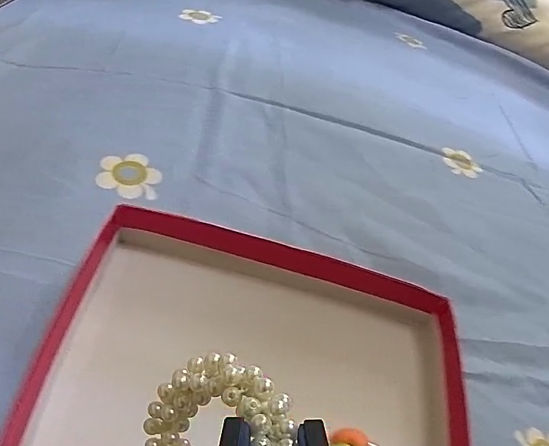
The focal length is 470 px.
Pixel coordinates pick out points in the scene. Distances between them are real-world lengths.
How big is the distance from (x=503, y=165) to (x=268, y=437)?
46.8 centimetres

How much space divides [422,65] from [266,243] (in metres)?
0.468

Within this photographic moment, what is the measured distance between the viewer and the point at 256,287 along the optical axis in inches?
11.07

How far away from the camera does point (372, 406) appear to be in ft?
0.794

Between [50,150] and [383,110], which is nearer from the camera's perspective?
[50,150]

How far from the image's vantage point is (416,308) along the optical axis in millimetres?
290

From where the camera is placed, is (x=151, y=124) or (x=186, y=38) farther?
(x=186, y=38)

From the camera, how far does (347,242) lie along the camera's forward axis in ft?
1.088

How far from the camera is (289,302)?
0.280m

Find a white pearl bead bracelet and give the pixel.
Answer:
(201, 399)

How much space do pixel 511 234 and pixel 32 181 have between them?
1.302ft

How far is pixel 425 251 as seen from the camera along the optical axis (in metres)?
0.349

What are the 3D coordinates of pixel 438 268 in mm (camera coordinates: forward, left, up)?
(338, -122, -31)

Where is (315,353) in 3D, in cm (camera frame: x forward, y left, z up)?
(25.9, -2.3, -7.3)

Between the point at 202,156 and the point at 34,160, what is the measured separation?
0.414ft

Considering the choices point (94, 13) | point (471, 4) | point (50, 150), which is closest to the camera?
point (50, 150)

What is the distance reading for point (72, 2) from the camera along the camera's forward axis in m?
0.525

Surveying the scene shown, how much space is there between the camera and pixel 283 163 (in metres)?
0.377
